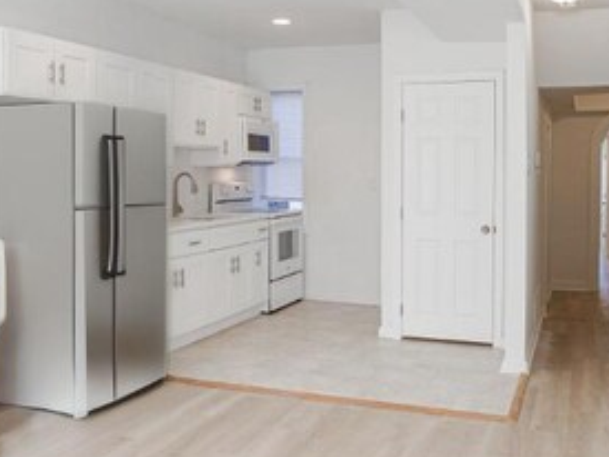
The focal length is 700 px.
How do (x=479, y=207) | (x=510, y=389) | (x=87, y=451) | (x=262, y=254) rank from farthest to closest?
(x=262, y=254) > (x=479, y=207) > (x=510, y=389) > (x=87, y=451)

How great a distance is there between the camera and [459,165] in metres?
5.23

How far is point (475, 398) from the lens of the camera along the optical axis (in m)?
4.15

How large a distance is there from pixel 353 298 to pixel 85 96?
339 centimetres

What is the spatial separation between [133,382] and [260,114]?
11.0ft

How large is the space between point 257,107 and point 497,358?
3363mm

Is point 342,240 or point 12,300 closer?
point 12,300

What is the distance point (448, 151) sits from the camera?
525 cm

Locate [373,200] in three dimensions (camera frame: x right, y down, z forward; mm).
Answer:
(685, -283, 6810)

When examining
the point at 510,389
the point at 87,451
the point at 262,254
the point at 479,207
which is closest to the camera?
the point at 87,451

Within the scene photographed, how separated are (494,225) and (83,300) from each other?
9.60 ft

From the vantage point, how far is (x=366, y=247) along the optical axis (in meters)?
6.85

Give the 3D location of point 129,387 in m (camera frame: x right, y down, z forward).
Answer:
(-1.02, 0.92, 4.24)

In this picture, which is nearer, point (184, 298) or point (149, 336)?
point (149, 336)

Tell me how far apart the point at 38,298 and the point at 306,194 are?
11.5 feet

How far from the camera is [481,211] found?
204 inches

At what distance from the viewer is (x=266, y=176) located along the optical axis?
7.51 meters

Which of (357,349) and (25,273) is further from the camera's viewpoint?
(357,349)

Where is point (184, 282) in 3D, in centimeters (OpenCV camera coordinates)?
(-87, 39, 521)

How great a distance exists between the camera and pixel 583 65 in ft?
18.5

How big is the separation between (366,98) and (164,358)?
11.2 ft

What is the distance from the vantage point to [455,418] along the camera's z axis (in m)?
3.86

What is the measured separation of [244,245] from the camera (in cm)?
605
